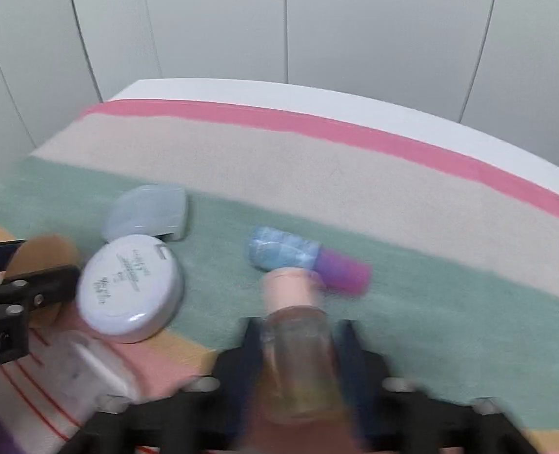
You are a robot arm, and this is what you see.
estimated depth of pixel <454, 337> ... 11.9 centimeters
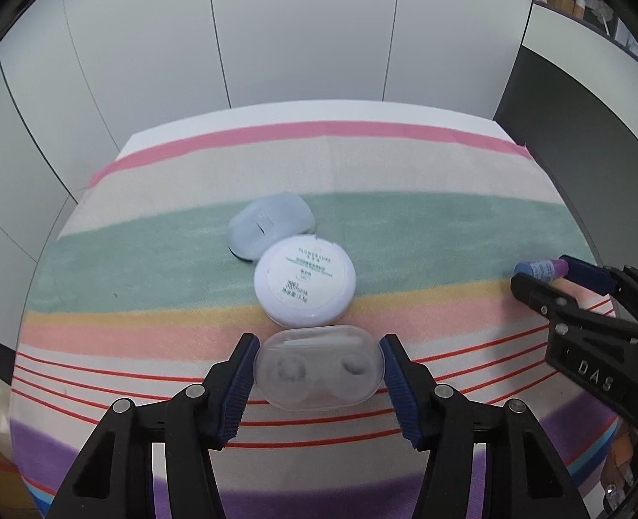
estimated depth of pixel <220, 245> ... 17.1 centimeters
